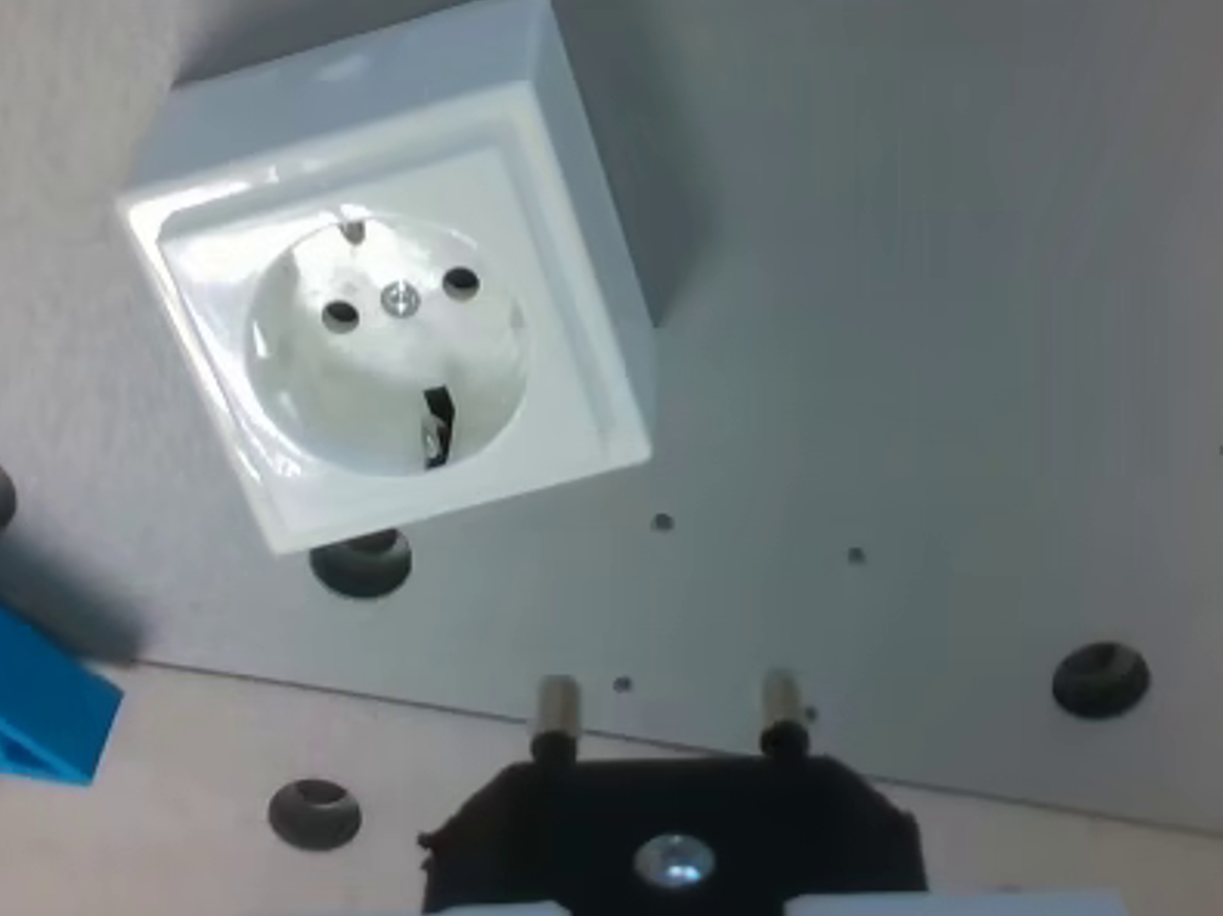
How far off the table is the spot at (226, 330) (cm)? Its height is 4.9 centimeters.
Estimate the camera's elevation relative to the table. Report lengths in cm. The camera is at 29.1 centimeters.
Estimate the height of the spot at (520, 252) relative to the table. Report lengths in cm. It's 5.0 centimeters up.
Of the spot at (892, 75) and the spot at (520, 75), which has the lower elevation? It's the spot at (892, 75).
